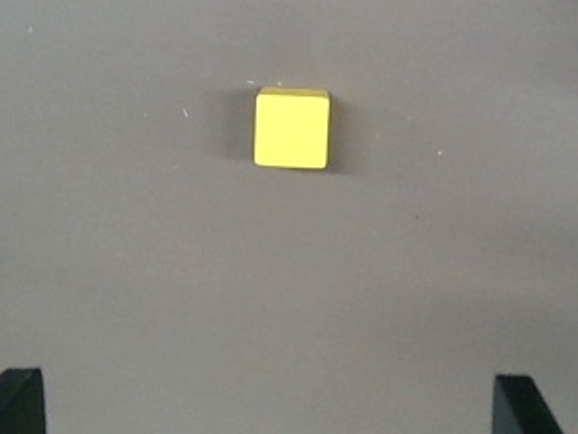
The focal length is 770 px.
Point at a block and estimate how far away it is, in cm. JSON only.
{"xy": [292, 131], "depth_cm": 52.6}
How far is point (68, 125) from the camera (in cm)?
57.6
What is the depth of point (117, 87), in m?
0.572
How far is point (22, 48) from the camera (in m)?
0.568
